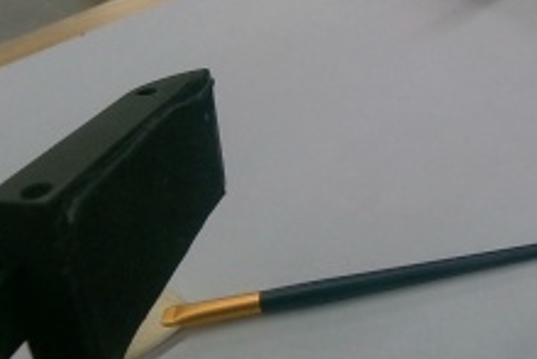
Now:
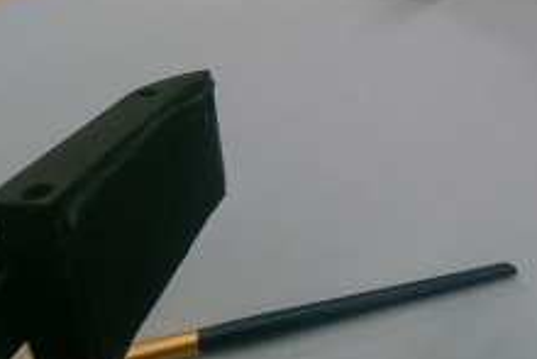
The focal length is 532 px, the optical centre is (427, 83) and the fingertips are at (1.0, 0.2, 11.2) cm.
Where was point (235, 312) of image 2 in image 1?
[293, 278]
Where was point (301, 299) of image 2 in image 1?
[352, 269]
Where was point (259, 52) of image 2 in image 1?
[323, 58]
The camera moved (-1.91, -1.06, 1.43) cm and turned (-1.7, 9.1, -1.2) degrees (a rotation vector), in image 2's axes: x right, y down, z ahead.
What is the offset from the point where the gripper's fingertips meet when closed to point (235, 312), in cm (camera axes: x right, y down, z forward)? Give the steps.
In image 1: (293, 278)
Lens distortion: small
Corrected for the turn = (293, 278) rotated by (1.7, -9.1, 1.2) degrees = (196, 267)
Parallax in y = 267 - 312 = -45 px
Pixels from centre = 267 - 83 = 184 px
Depth = (focal length * move down - pixels from centre * move ahead) / parallax = (532 * (-1.06) - 184 * 1.43) / (-45) = (-563.92 - 263.12) / (-45) = -827.04 / (-45) = 18.4 cm
Right of the camera = (x - centre x) * depth / focal length = (235 - 427) * 18.4 / 532 = -6.6 cm
Down from the camera = (y - centre y) * depth / focal length = (312 - 83) * 18.4 / 532 = 7.9 cm
From the fingertips = (right, down, depth) - fingertips = (-6.6, 7.9, 18.4) - (1.0, 0.2, 11.2) = (-7.6, 7.7, 7.2) cm
Between the fingers? no
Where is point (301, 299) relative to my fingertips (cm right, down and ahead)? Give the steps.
In image 1: (352, 269)
Lens distortion: small
Corrected for the turn = (352, 269) rotated by (1.7, -9.1, 1.2) degrees = (260, 255)
Parallax in y = 255 - 299 = -44 px
Pixels from centre = 255 - 83 = 172 px
Depth = (focal length * move down - pixels from centre * move ahead) / parallax = (532 * (-1.06) - 172 * 1.43) / (-44) = (-563.92 - 245.96) / (-44) = -809.88 / (-44) = 18.4 cm
Right of the camera = (x - centre x) * depth / focal length = (301 - 427) * 18.4 / 532 = -4.4 cm
Down from the camera = (y - centre y) * depth / focal length = (299 - 83) * 18.4 / 532 = 7.5 cm
From the fingertips = (right, down, depth) - fingertips = (-4.4, 7.5, 18.4) - (1.0, 0.2, 11.2) = (-5.4, 7.3, 7.2) cm
Between the fingers? no
